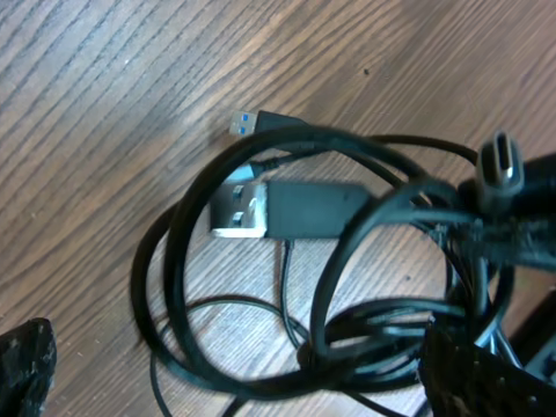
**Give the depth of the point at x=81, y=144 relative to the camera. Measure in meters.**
0.201

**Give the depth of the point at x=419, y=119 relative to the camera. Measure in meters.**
0.288

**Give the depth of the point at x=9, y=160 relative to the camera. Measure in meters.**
0.188

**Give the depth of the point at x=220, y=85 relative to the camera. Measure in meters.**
0.225

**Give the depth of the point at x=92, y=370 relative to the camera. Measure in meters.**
0.230

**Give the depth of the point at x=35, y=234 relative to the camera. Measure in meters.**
0.201

